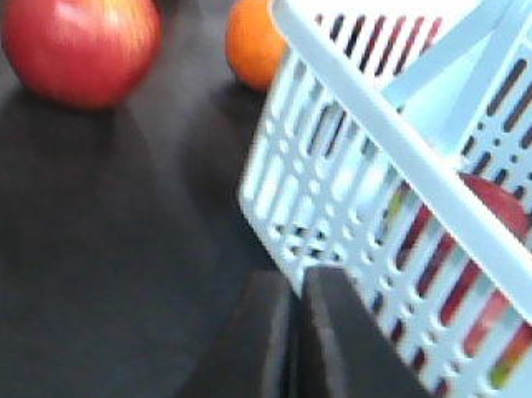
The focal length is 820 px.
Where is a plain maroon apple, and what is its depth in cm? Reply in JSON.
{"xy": [82, 22], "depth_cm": 48.6}
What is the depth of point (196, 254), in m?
0.467
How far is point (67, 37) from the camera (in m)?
0.484
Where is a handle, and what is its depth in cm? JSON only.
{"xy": [502, 20], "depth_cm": 31.8}
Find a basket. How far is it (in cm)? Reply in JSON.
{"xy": [418, 78], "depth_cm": 35.1}
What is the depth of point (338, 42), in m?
0.489
